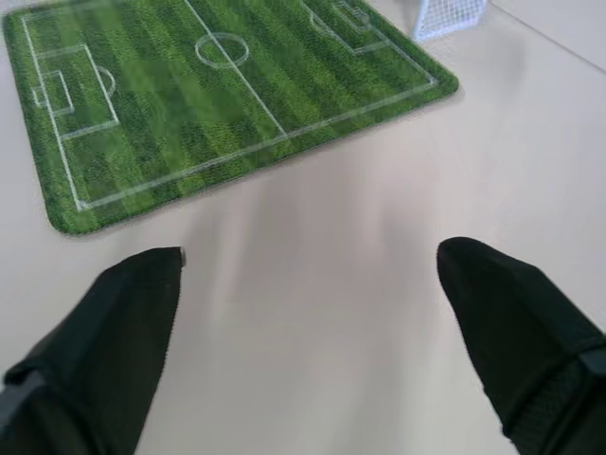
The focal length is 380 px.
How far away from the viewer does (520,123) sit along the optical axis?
205mm

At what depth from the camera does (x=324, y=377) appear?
0.428ft

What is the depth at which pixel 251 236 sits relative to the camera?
159 mm

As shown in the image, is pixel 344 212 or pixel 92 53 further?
pixel 92 53

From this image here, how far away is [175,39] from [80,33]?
0.198 feet

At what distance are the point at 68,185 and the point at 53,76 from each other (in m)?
0.085

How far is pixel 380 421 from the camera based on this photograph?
0.405ft

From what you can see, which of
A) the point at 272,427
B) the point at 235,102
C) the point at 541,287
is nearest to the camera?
the point at 541,287

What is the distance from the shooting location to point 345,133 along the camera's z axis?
0.641ft

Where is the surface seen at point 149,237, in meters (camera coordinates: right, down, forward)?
(-0.062, 0.004, 0.155)

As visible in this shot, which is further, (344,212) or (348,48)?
(348,48)

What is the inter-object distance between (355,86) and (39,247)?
0.584ft

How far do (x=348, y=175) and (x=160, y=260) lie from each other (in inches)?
4.47

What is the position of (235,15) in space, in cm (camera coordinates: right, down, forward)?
(-4.3, -14.4, 25.4)

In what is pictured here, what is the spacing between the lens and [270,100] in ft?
0.678

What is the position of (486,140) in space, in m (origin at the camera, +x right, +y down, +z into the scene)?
(0.100, -0.046, 0.197)

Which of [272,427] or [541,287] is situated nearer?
[541,287]

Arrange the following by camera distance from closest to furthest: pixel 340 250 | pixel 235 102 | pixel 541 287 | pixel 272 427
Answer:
pixel 541 287 < pixel 272 427 < pixel 340 250 < pixel 235 102

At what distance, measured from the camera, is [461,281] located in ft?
0.292

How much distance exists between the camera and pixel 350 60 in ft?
0.755

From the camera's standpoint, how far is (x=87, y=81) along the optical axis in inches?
8.15

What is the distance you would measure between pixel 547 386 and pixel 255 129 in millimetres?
165
